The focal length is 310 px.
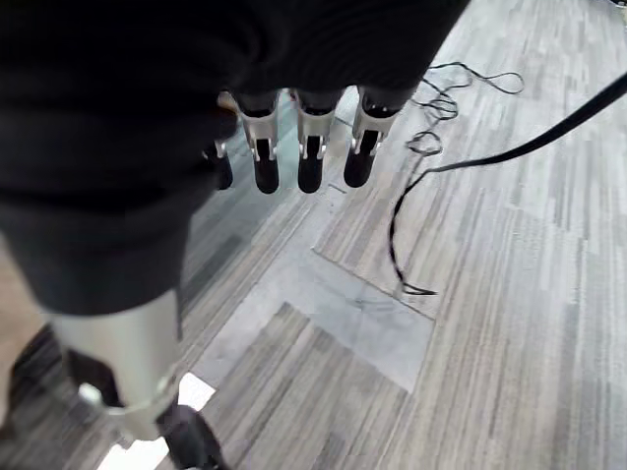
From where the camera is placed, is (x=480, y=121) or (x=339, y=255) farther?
(x=480, y=121)

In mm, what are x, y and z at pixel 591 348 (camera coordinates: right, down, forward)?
(554, 228, 614)

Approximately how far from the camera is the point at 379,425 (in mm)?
488

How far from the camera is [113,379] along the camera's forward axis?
0.074 metres

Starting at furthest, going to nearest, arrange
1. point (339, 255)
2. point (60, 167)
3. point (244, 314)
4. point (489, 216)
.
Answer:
point (489, 216) → point (339, 255) → point (244, 314) → point (60, 167)

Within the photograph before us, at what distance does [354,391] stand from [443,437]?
154 mm

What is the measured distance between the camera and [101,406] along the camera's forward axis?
0.078 meters

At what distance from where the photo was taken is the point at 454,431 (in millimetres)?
495

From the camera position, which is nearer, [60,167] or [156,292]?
[60,167]

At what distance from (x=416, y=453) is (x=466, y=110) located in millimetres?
1020

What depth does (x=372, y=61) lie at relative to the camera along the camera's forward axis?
0.074 metres

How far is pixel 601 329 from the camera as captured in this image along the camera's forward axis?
642 mm

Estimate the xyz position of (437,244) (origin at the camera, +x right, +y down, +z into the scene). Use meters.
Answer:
(0.288, 0.023, 0.724)

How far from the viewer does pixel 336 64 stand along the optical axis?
0.237 ft

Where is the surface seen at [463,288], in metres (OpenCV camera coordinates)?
(0.319, 0.116, 0.661)

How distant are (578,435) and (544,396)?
73 mm

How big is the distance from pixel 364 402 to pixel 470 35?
1.572 metres

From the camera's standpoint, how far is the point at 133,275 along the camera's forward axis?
0.064 meters

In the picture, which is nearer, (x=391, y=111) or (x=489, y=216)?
(x=391, y=111)

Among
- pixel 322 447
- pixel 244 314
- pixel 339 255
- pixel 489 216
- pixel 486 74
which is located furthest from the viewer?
pixel 486 74

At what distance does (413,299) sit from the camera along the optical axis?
631 mm

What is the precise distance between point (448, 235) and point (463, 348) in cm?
27.1

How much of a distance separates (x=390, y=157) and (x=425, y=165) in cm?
10.0
